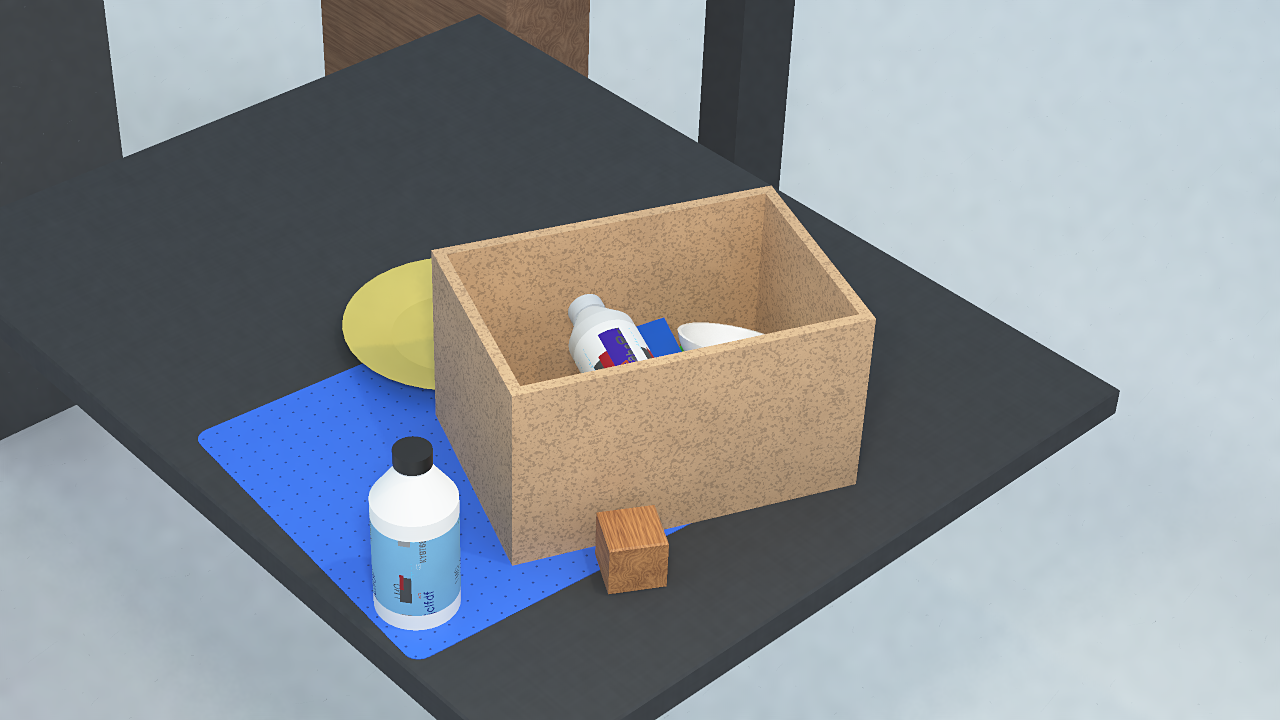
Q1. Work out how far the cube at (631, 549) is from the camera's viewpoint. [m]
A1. 1.73 m

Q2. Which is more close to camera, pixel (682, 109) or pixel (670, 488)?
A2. pixel (670, 488)

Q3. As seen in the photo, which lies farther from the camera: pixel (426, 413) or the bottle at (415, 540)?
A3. pixel (426, 413)

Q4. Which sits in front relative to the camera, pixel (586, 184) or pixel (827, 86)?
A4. pixel (586, 184)

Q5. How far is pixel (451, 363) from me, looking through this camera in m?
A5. 1.84 m

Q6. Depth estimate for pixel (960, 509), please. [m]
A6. 1.88 m

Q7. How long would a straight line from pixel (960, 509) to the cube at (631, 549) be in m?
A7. 0.31 m

